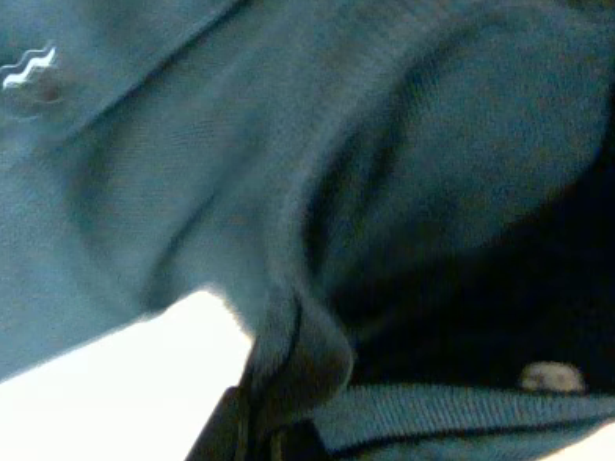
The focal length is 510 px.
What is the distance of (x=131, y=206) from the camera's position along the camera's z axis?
0.117 meters

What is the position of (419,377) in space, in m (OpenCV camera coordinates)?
(0.031, 0.041, 0.143)

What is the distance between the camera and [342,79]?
11.0 centimetres

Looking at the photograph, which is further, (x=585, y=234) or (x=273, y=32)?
(x=585, y=234)

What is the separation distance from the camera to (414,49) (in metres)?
0.108

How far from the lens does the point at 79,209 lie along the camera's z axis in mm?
114

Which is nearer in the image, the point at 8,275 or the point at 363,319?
the point at 8,275

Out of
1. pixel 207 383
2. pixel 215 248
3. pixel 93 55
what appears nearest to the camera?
pixel 93 55

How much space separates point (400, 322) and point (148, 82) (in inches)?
3.49

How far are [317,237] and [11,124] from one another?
74 millimetres

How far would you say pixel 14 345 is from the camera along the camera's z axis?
0.120m

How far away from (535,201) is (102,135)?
0.107m

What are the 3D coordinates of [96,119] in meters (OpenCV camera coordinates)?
(-0.047, -0.025, 0.110)

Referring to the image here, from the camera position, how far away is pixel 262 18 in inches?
4.25

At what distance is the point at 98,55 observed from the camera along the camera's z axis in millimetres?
104

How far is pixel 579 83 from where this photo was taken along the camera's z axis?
124mm

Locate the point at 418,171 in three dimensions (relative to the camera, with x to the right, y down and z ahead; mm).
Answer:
(27, -14, 126)

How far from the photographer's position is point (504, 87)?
0.120 m

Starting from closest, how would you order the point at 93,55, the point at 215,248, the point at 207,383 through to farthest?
the point at 93,55 < the point at 215,248 < the point at 207,383

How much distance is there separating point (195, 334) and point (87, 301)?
3.1 cm

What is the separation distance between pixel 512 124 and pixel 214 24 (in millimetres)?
73

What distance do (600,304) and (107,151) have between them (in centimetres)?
13.2

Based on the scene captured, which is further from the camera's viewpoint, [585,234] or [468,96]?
[585,234]
